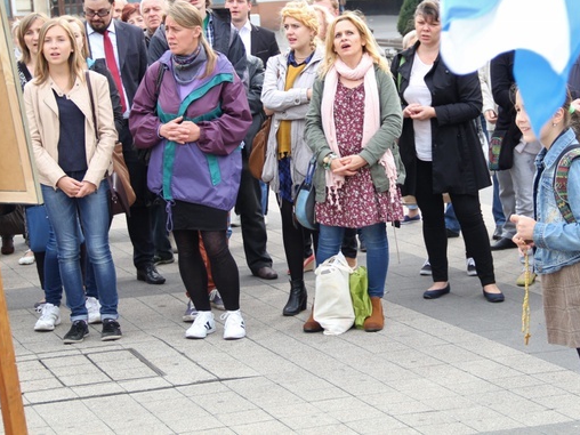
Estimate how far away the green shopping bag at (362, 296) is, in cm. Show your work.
Edges: (355, 267), (362, 326)
Actual size ~ 38.2 cm
Apparent size = sqrt((362 - 355)**2 + (326 - 267)**2) = 59 px
Focal length ~ 1160 px
Depth = focal length * actual size / apparent size = 1160 * 38.2 / 59 = 751.1 cm
